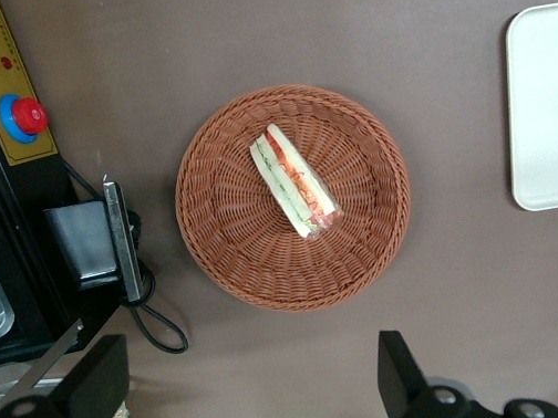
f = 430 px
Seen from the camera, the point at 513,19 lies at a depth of 509 mm.
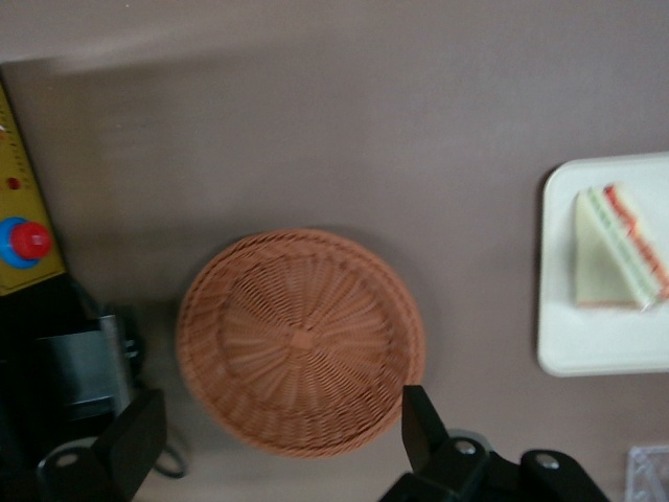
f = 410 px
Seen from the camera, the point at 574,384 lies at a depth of 529 mm.
